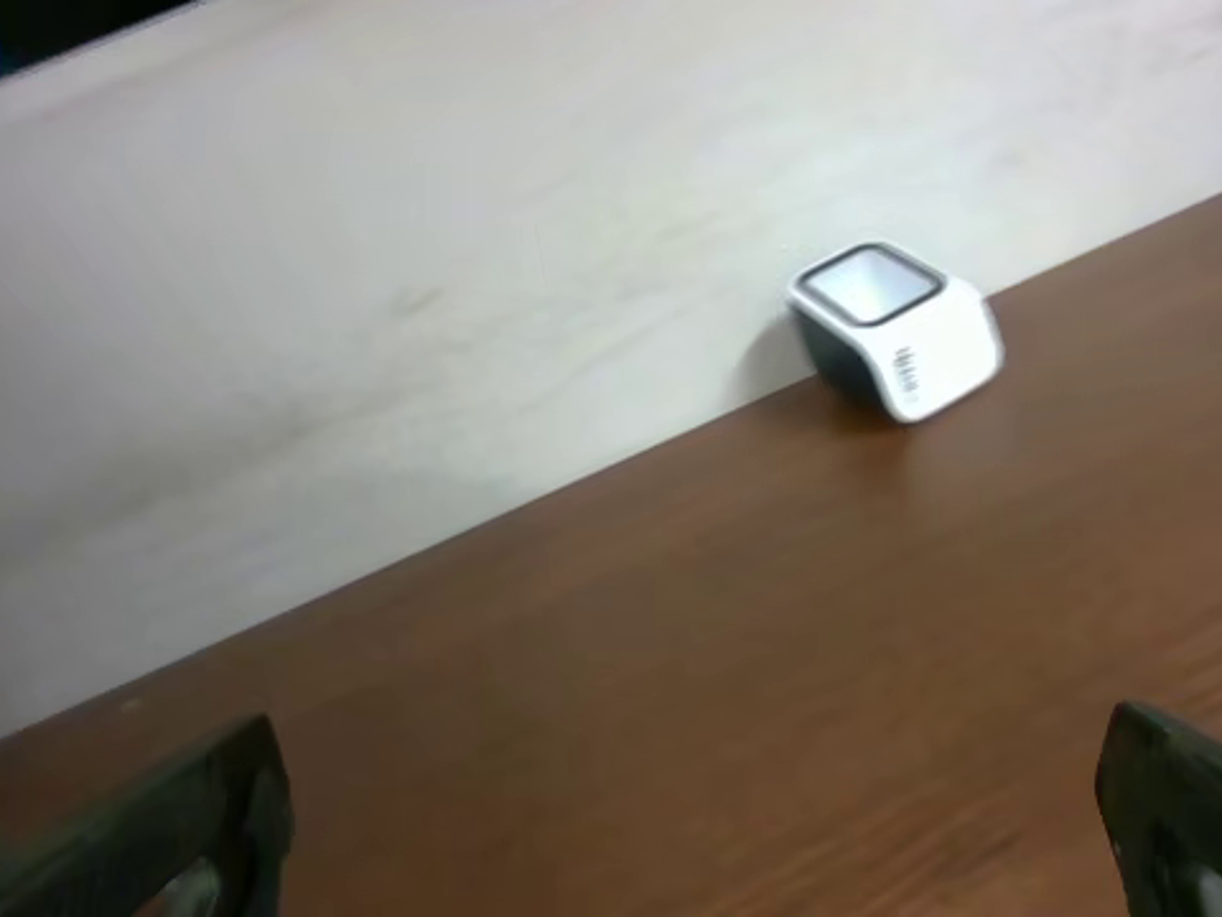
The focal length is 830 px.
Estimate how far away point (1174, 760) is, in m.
0.082
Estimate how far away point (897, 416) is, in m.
0.528
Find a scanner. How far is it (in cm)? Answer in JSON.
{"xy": [892, 324], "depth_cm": 52.1}
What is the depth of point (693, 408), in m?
0.650
